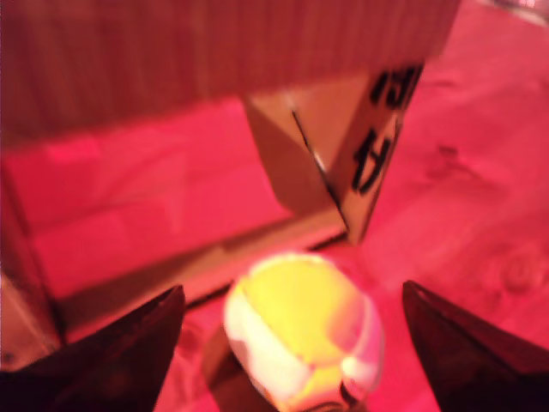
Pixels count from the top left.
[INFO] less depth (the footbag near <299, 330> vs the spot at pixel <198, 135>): the footbag near <299, 330>
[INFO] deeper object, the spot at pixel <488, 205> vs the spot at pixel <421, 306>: the spot at pixel <488, 205>
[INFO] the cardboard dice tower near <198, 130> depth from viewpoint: 19.2 cm
